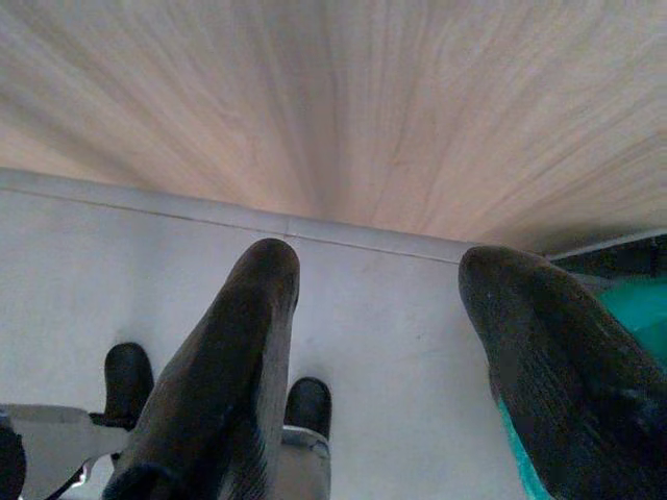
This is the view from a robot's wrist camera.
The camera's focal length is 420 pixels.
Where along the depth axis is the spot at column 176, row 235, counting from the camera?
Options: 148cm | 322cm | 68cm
68cm

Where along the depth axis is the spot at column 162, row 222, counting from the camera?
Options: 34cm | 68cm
68cm

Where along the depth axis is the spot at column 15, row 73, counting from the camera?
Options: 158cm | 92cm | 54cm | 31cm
31cm

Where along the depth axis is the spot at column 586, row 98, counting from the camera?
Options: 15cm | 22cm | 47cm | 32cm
22cm

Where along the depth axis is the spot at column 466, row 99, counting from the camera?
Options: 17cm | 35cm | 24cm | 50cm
24cm

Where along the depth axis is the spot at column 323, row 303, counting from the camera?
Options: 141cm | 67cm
67cm

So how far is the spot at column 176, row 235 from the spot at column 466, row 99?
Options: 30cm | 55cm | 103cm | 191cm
55cm

